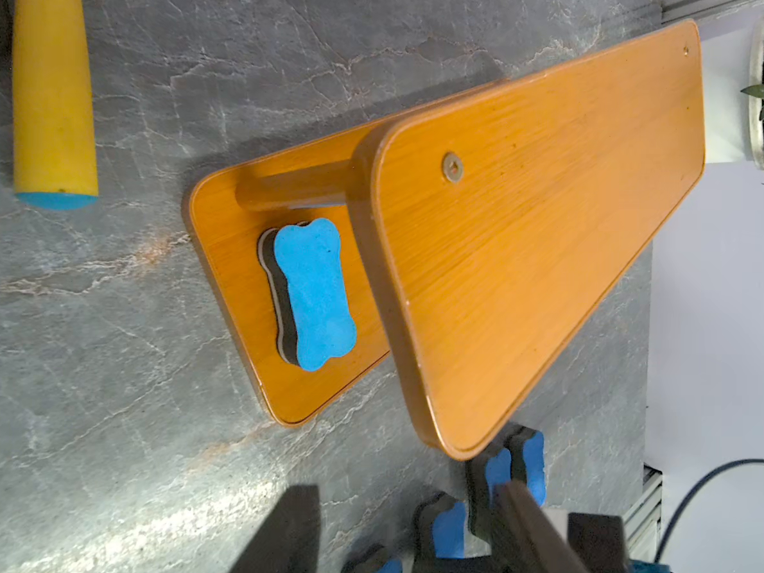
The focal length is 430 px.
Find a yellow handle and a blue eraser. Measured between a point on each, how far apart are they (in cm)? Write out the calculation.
Yellow handle: pixel (52, 94), depth ≈ 15.5 cm
Blue eraser: pixel (300, 249), depth ≈ 21.6 cm
Offset in the image plane ≈ 9.0 cm
Depth offset = 21.6 − 15.5 = 6.1 cm
Total distance = √(offset in the image plane² + depth offset²) = √(9.0² + 6.1²) = 10.9 cm
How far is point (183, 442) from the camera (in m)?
0.209
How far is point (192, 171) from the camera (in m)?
0.208
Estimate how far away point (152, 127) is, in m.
0.196
